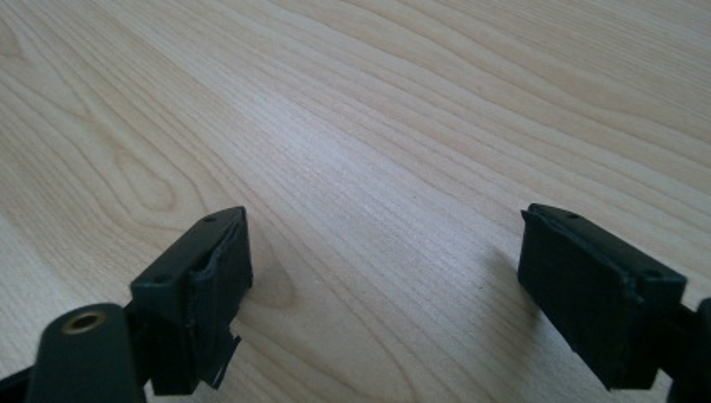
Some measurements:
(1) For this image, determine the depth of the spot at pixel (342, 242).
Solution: 0.110 m from the camera.
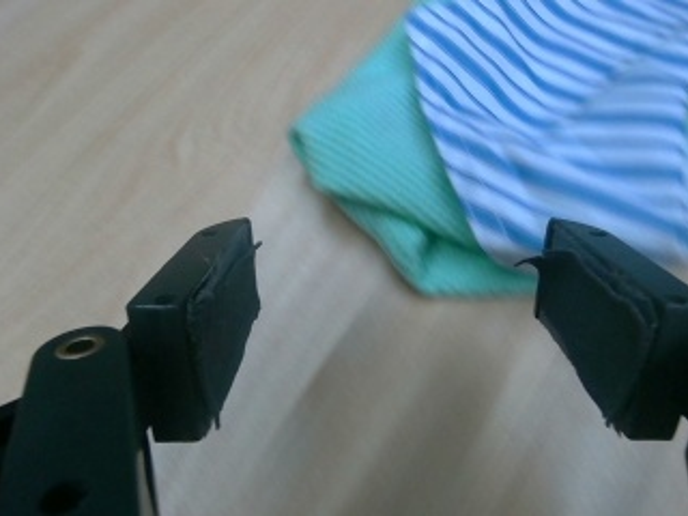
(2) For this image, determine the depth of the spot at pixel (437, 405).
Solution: 0.122 m from the camera.
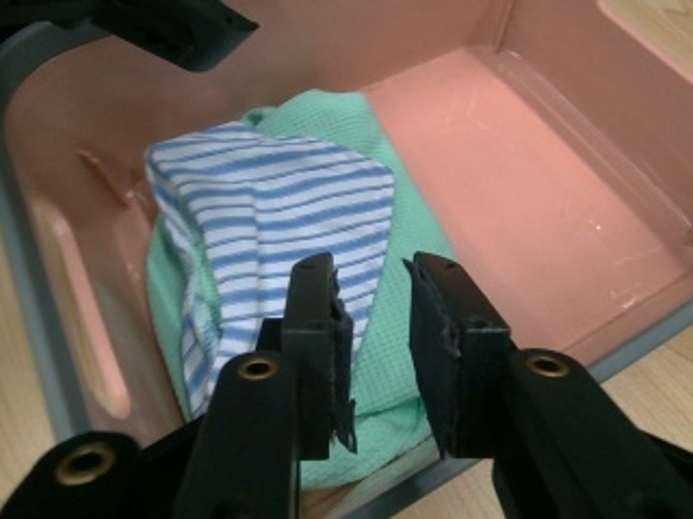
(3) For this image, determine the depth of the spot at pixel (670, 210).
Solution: 0.234 m from the camera.
